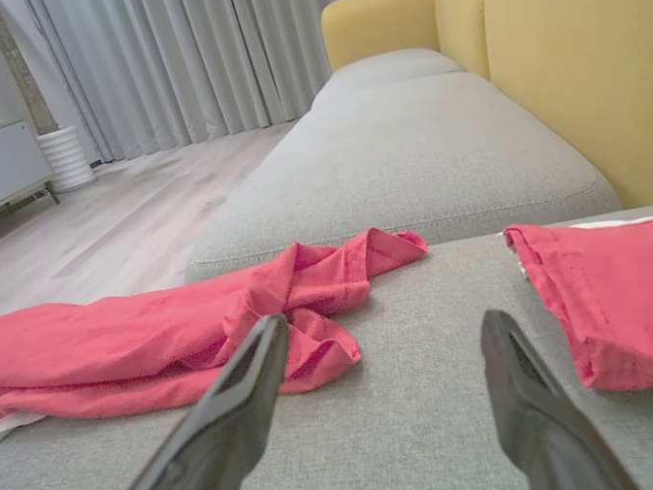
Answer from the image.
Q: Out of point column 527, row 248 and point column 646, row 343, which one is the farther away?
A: point column 527, row 248
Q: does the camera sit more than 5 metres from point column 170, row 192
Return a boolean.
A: False
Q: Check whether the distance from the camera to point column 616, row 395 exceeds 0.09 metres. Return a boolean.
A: True
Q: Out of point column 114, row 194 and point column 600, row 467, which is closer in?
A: point column 600, row 467
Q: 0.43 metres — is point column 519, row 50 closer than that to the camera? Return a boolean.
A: False
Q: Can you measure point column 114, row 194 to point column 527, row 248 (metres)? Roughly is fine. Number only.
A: 2.86
